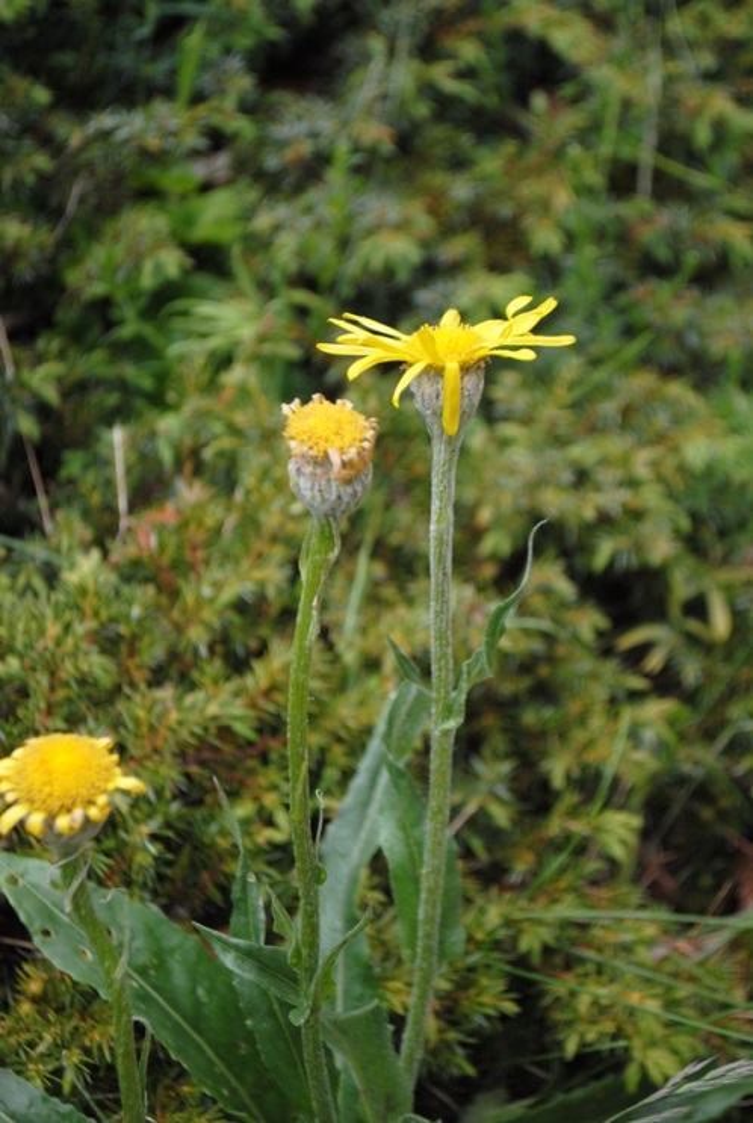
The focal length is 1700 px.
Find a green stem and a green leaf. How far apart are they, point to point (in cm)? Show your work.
Green stem: pixel (437, 748), depth: about 34.5 cm
Green leaf: pixel (365, 839), depth: about 40.8 cm
Gap across the image: about 3.2 cm
Depth gap = 40.8 - 34.5 = 6.3 cm
Straight-line distance = sqrt(gap across the image^2 + depth gap^2) = sqrt(3.2^2 + 6.3^2) = 7.1 cm
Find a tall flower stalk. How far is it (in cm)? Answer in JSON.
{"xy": [445, 417], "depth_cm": 31.9}
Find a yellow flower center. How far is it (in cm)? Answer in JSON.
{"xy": [64, 773], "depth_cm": 30.3}
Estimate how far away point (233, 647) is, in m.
0.457
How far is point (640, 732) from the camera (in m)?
0.492
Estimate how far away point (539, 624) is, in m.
0.492
